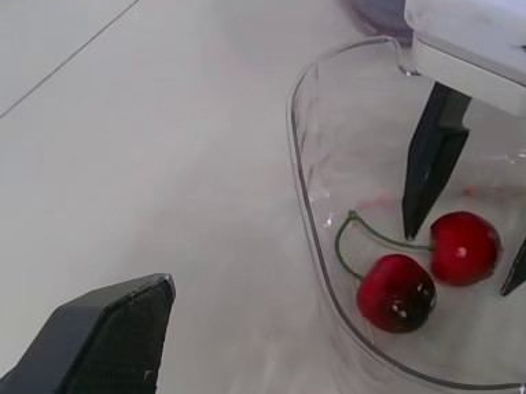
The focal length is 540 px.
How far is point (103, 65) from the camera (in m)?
0.327
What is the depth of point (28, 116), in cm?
30.2
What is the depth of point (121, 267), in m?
0.241
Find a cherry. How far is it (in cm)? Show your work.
Location: (467, 250)
Edges: (464, 211), (467, 284)
Size in pixels = sqrt((467 - 464)^2 + (284 - 211)^2) = 73 px
True size: about 3.0 cm
Distance from the camera = focal length * true size / size in pixels = 540 * 3.0 / 73 = 22.2 cm
